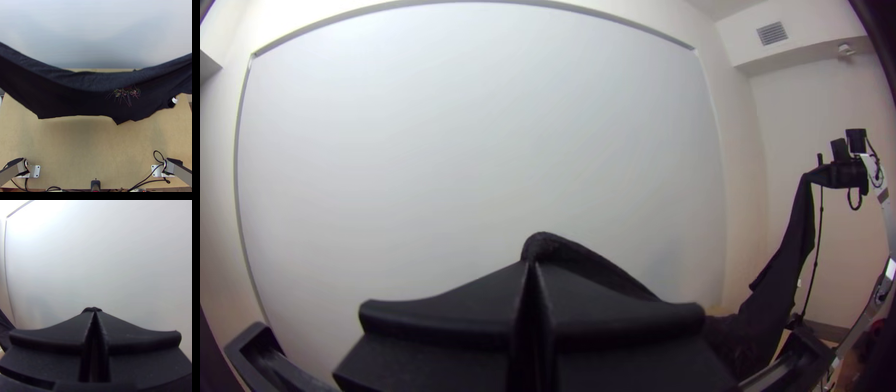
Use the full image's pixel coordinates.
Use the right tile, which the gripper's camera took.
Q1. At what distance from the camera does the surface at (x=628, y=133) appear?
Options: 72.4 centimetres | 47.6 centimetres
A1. 72.4 centimetres

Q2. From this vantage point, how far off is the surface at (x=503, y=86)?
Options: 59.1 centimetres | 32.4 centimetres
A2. 59.1 centimetres

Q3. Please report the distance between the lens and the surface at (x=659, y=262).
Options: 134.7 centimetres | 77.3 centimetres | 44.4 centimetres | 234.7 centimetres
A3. 77.3 centimetres

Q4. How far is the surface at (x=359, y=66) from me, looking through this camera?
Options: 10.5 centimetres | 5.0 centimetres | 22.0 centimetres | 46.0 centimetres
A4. 46.0 centimetres

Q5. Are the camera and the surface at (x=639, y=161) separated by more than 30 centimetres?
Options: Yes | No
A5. Yes

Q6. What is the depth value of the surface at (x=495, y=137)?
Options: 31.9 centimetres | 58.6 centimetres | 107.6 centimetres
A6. 58.6 centimetres

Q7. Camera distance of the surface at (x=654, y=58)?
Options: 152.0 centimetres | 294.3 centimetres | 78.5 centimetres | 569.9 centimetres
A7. 78.5 centimetres

